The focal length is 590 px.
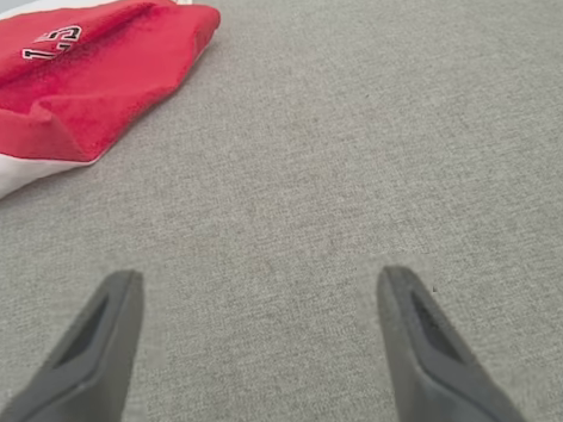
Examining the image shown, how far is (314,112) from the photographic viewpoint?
0.269 metres

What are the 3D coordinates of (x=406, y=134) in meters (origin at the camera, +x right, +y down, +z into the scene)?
(0.052, -0.032, 0.247)

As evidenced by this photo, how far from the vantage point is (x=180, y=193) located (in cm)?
24.4

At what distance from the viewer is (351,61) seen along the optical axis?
0.982ft

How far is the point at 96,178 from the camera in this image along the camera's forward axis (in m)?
0.262

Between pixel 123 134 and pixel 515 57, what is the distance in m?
0.188

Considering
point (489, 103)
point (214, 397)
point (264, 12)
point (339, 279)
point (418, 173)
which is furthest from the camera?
point (264, 12)

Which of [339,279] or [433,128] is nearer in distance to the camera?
[339,279]

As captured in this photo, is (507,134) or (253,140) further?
(253,140)

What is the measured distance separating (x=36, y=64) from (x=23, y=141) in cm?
5.2

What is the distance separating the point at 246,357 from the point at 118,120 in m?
0.145

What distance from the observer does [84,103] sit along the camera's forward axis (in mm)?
271

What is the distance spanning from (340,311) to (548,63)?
0.529ft

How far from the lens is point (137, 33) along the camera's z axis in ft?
1.017

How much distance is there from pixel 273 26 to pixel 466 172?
174mm

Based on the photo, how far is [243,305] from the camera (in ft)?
0.652

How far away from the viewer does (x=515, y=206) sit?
208 mm

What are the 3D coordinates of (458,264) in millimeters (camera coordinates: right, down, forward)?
(60, 18, 195)

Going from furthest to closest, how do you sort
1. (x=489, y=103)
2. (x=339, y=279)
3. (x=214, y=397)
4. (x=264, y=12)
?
(x=264, y=12)
(x=489, y=103)
(x=339, y=279)
(x=214, y=397)

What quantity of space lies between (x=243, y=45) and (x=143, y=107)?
0.254ft

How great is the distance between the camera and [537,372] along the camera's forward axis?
6.47 inches

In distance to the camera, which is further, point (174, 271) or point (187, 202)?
point (187, 202)

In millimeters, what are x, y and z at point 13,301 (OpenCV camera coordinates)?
(-102, 34, 218)
